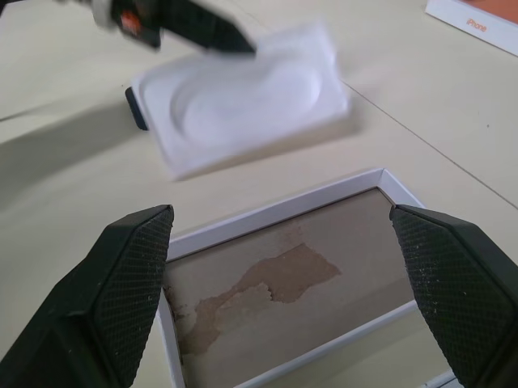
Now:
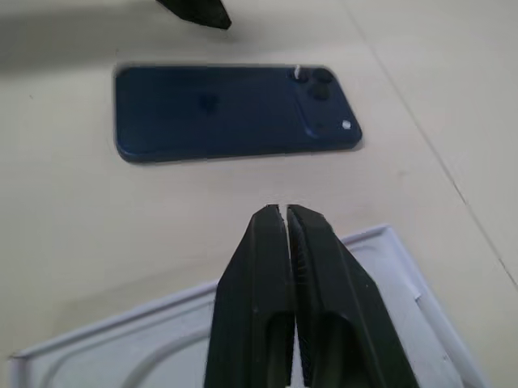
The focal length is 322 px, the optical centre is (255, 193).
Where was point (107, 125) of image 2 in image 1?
[131, 128]
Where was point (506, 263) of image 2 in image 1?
[411, 130]
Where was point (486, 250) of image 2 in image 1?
[395, 126]
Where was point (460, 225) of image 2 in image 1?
[374, 119]
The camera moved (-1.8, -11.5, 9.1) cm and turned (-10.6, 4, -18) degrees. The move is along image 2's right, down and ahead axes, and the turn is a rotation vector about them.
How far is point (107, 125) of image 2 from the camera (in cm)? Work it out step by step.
In image 1: (131, 128)
Lens distortion: small
Without the rotation = (131, 128) rotated by (10.6, -4, 18) degrees = (134, 17)
Shift in y = 17 - 125 = -108 px
Pixels from centre = 17 - 193 = -176 px
Depth = (focal length * move down - pixels from centre * move ahead) / shift = (322 * (-11.5) - (-176) * 9.1) / (-108) = (-3703 - (-1601.6)) / (-108) = -2101.4 / (-108) = 19.5 cm
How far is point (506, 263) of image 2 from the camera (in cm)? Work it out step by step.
In image 1: (411, 130)
Lens distortion: small
Without the rotation = (411, 130) rotated by (10.6, -4, 18) degrees = (411, 119)
Shift in y = 119 - 263 = -144 px
Pixels from centre = 119 - 193 = -74 px
Depth = (focal length * move down - pixels from centre * move ahead) / shift = (322 * (-11.5) - (-74) * 9.1) / (-144) = (-3703 - (-673.4)) / (-144) = -3029.6 / (-144) = 21.0 cm
